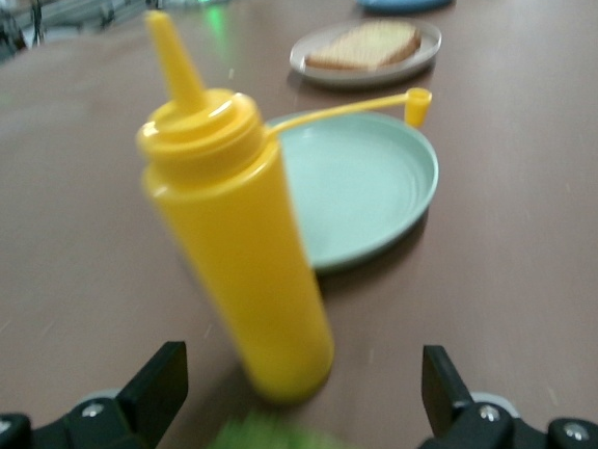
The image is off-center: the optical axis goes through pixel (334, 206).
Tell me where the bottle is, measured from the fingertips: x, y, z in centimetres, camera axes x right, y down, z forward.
-2.5, -6.6, -4.2

